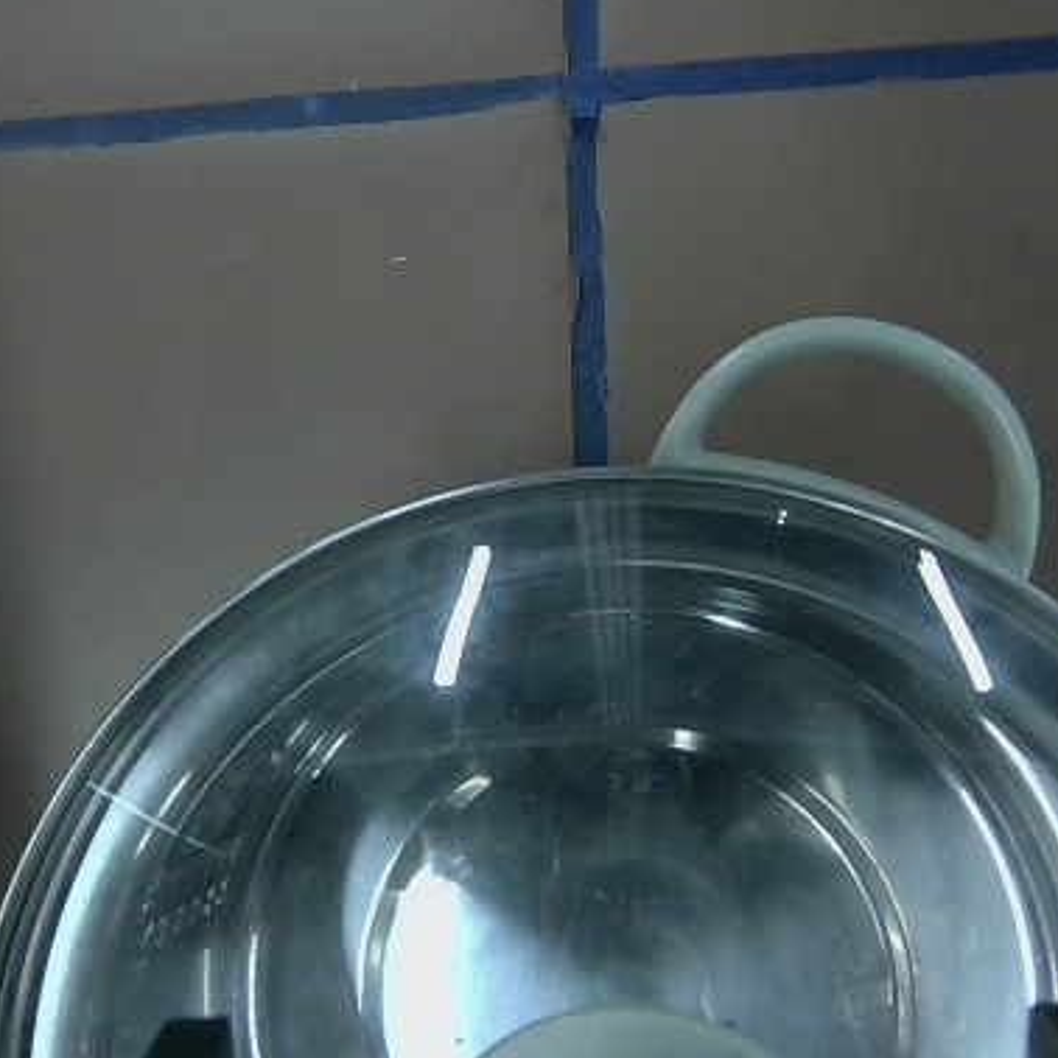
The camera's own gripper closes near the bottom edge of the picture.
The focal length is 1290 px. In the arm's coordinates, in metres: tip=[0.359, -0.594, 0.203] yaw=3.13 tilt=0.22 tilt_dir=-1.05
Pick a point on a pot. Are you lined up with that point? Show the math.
Pot: at (706, 737)
Where the gripper would land: (649, 866)
Offset right in the picture ≈ 0.015 m
Offset up in the picture ≈ 0.031 m
Picture right, in the arm's axes = (cos(yaw), sin(yaw)) = (cos(3.13), sin(3.13)) = (-1.000, 0.012)
Picture up, in the arm's axes = (-sin(yaw), cos(yaw)) = (-0.012, -1.000)
Move = offset right × picture right + offset up × picture up = 0.015 × (-1.000, 0.012) + 0.031 × (-0.012, -1.000) = (-0.015, -0.031) m
Goal = tip + move = (0.359, -0.594) + (-0.015, -0.031) = (0.344, -0.625) m
Distance to move = √((-0.015)² + (-0.031)²) = 0.034 m
Lined up (within 0.02 m)? 0.034 ≥ 0.02, so no
